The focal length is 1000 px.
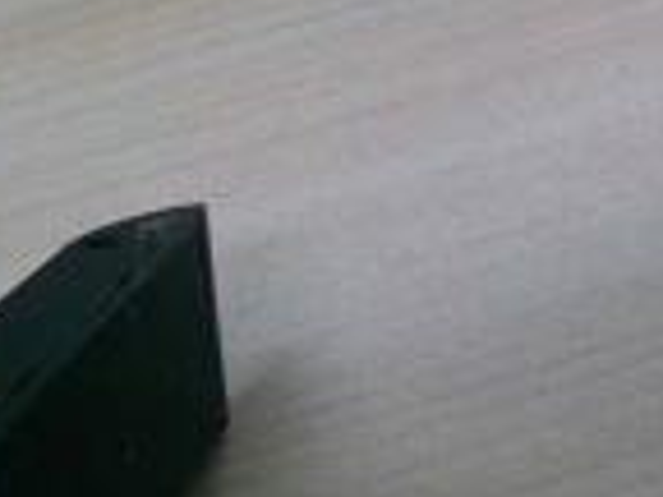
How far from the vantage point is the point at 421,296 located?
0.367 feet

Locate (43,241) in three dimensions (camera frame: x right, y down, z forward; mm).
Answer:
(-32, -1, 125)

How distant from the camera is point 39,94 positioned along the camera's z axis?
0.441 ft

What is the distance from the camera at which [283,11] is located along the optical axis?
5.22 inches

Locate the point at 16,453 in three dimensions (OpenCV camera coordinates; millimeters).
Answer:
(-19, 13, 68)

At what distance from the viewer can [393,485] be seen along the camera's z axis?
10.4 centimetres

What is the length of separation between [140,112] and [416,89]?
0.112 feet

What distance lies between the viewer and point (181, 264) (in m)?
0.087

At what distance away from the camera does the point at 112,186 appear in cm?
12.6

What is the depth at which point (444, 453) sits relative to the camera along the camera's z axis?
0.341 feet

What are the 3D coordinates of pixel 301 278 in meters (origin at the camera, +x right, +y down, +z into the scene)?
(-0.003, 0.003, 0.116)

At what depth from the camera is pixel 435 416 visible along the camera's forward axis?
10.6 cm

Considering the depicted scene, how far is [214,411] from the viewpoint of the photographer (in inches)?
4.17

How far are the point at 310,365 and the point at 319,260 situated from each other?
12 mm
